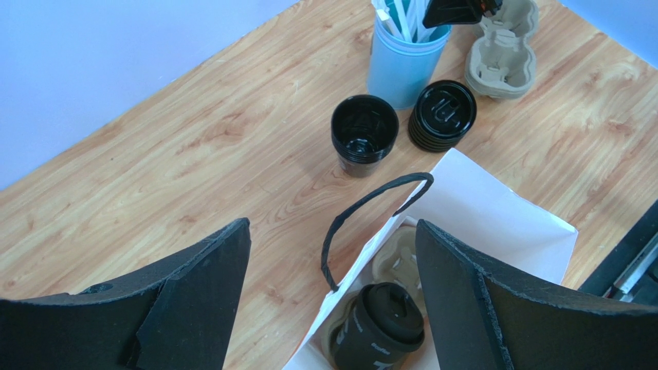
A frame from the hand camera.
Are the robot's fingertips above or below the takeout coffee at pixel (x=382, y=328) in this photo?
Above.
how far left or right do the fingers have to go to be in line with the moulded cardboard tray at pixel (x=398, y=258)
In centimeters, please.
Right by 9 centimeters.
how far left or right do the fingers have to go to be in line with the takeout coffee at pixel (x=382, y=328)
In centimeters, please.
Right by 5 centimeters.
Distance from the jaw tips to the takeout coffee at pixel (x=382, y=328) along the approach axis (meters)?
0.03 meters.
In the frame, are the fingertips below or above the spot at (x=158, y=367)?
Above.
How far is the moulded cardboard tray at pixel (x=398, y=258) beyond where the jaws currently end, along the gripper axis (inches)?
6 inches.
